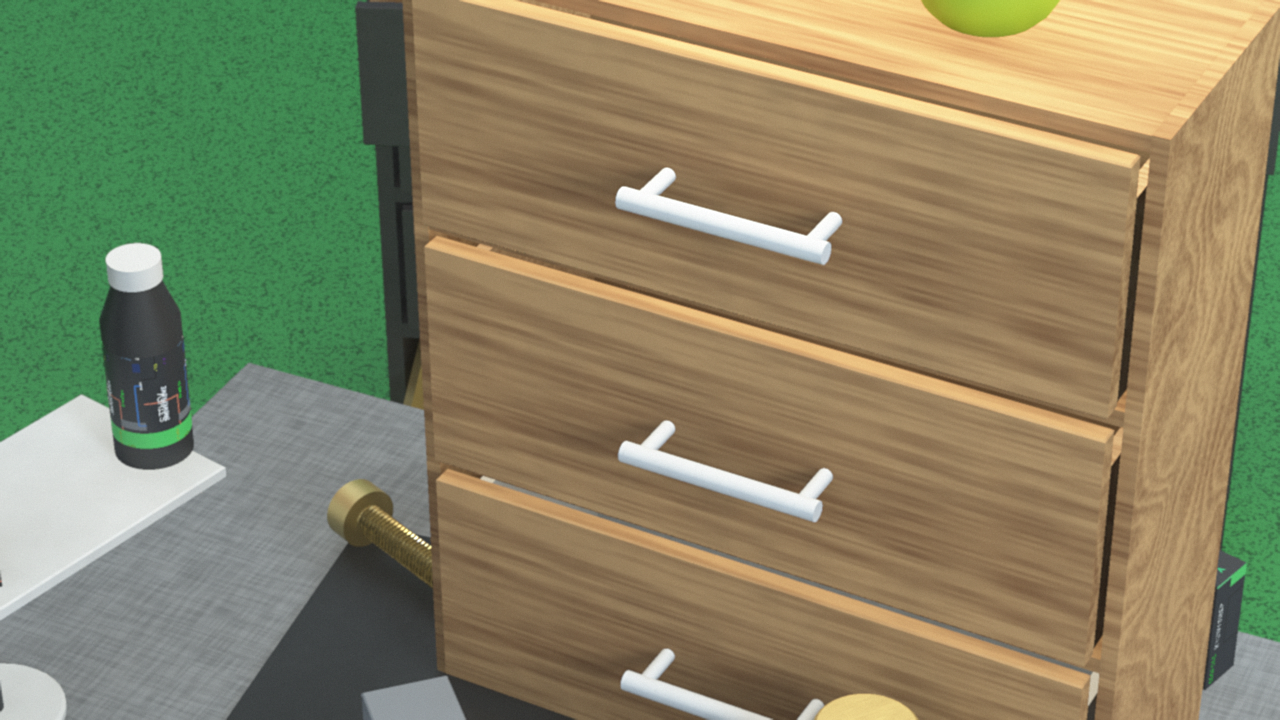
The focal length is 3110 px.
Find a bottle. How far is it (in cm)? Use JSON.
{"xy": [144, 362], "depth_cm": 172.9}
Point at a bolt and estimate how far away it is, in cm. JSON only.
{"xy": [377, 525], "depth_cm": 188.7}
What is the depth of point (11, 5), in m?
3.996
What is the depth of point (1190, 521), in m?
1.617
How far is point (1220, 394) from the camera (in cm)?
160.3
